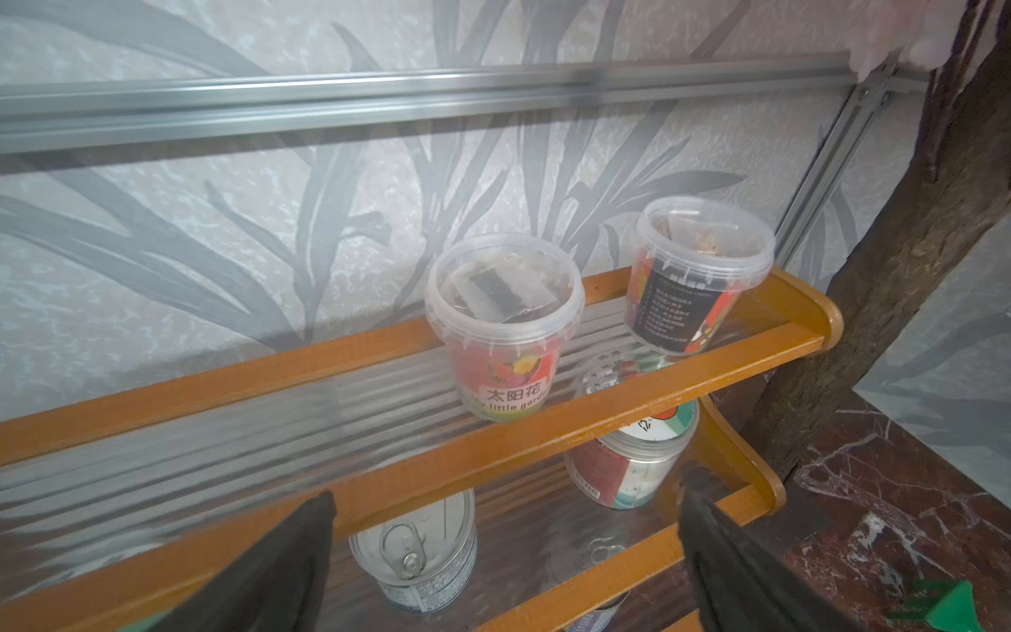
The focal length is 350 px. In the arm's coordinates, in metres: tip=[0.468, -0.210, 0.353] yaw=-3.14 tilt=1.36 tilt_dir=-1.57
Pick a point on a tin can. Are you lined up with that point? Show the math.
Tin can: at (416, 551)
Spot straight below the gripper: (501, 577)
Offset right in the image ≈ -0.048 m
Offset up in the image ≈ 0.036 m
Image right, in the arm's axes = (cos(yaw), sin(yaw)) = (cos(-3.14), sin(-3.14)) = (-1.000, -0.002)
Image up, in the arm's axes = (-sin(yaw), cos(yaw)) = (0.002, -1.000)
Move = offset right × image right + offset up × image up = -0.048 × (-1.000, -0.002) + 0.036 × (0.002, -1.000) = (0.048, -0.036) m
Target = tip + move = (0.468, -0.210) + (0.048, -0.036) = (0.516, -0.246) m
Length of the move = √(0.048² + (-0.036)²) = 0.060 m
Lined up (within 0.02 m)? 0.060 ≥ 0.02, so no
